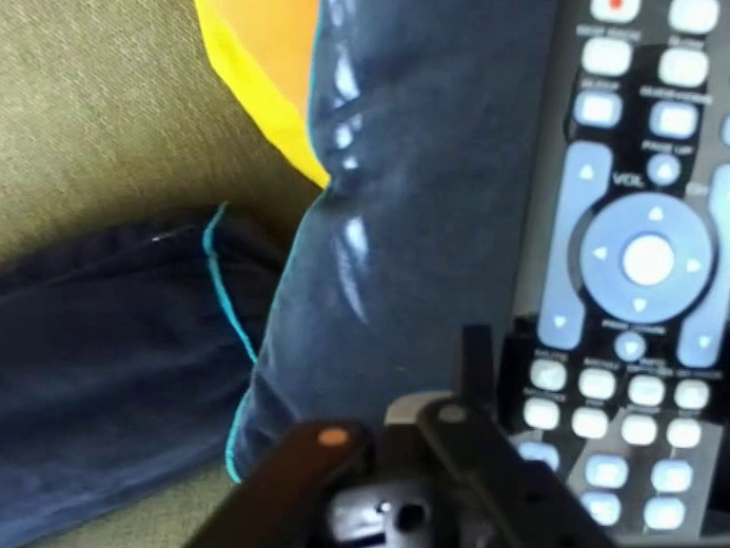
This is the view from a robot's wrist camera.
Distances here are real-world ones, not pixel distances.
Operator: distance from the spot at pixel [423, 430] to the spot at pixel [264, 261]?
Robot: Around 42.1 centimetres.
Operator: In the actual world, the spot at pixel [441, 60] is how far from the spot at pixel [174, 22]?
Robot: The distance is about 33.9 centimetres.
Operator: Distance of the spot at pixel [506, 229] relative to the spot at pixel [630, 187]?
Robot: Roughly 12.5 centimetres in a straight line.
Operator: camera to the spot at pixel [414, 234] distance pls
Robot: About 28.7 centimetres.
